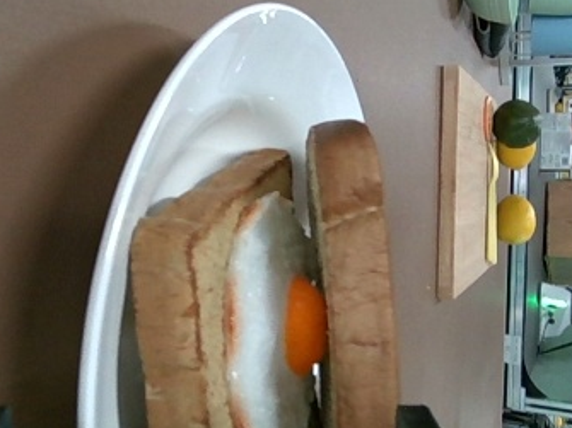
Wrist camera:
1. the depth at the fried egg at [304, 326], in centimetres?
Approx. 22.2 cm.
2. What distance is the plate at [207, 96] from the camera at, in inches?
Approx. 8.2 in.
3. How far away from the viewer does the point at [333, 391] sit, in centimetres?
Approx. 20.1 cm.
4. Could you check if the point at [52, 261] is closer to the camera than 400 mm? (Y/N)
Y.
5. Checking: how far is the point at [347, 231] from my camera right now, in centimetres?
Approx. 20.1 cm.
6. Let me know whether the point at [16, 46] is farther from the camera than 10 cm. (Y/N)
Y.
